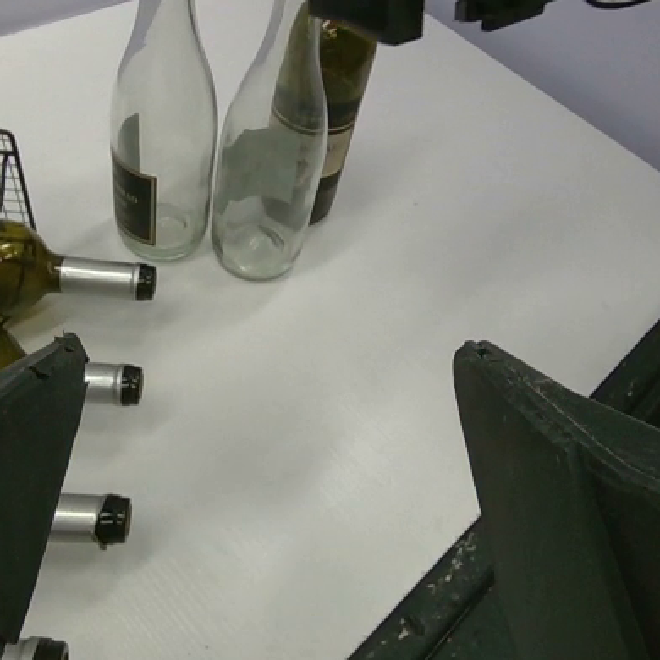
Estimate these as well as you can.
**If sunlight bounced off a mirror at the dark green wine bottle at (12, 271) and landed on the dark label at (136, 188), which way in the frame would the reflected light travel, left or right?**
right

**Put a dot at the midpoint of the dark green wine bottle at (12, 271) and the dark label at (136, 188): is the dark label at (136, 188) to the dot's right or left?**
right

